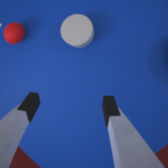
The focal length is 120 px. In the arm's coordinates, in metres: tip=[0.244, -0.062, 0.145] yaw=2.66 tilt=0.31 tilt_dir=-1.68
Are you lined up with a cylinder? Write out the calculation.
Cylinder: pixel (77, 30)
Going straight down, the gripper lands at: (82, 84)
Offset right in the picture: about -0.005 m
Offset up in the picture: about 0.080 m
Picture right, in the arm's axes = (cos(yaw), sin(yaw)) = (cos(2.66), sin(2.66)) = (-0.886, 0.463)
Picture up, in the arm's axes = (-sin(yaw), cos(yaw)) = (-0.463, -0.886)
Move = offset right * picture right + offset up * picture up = -0.005 * (-0.886, 0.463) + 0.080 * (-0.463, -0.886) = (-0.033, -0.073) m
New position = tip + move = (0.244, -0.062) + (-0.033, -0.073) = (0.211, -0.135) m
Length of the move = sqrt((-0.033)^2 + (-0.073)^2) = 0.080 m
Lined up (within 0.02 m)? 0.080 >= 0.02, so no
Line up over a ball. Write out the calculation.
Ball: pixel (14, 33)
Going straight down, the gripper lands at: (82, 84)
Offset right in the picture: about -0.113 m
Offset up in the picture: about 0.082 m
Picture right, in the arm's axes = (cos(yaw), sin(yaw)) = (cos(2.66), sin(2.66)) = (-0.886, 0.463)
Picture up, in the arm's axes = (-sin(yaw), cos(yaw)) = (-0.463, -0.886)
Move = offset right * picture right + offset up * picture up = -0.113 * (-0.886, 0.463) + 0.082 * (-0.463, -0.886) = (0.062, -0.125) m
New position = tip + move = (0.244, -0.062) + (0.062, -0.125) = (0.306, -0.187) m
Length of the move = sqrt(0.062^2 + (-0.125)^2) = 0.140 m
Lined up to begin with (within 0.02 m)? 0.140 >= 0.02, so no
